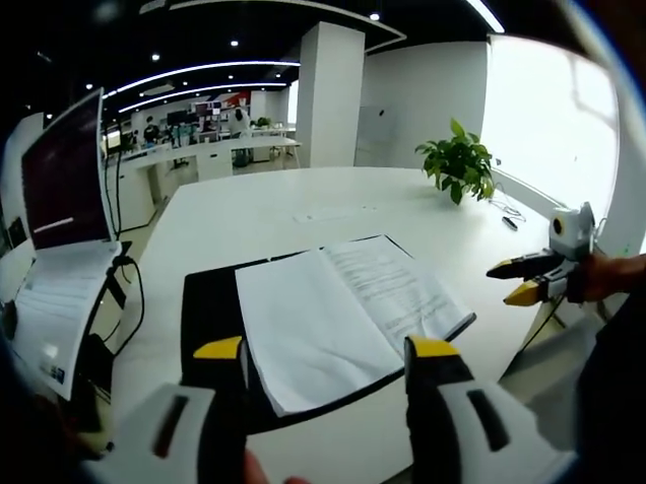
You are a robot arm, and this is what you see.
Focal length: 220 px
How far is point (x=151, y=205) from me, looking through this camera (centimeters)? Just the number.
204.4

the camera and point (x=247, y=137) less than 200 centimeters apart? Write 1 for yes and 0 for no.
0

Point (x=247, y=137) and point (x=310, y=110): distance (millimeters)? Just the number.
1042

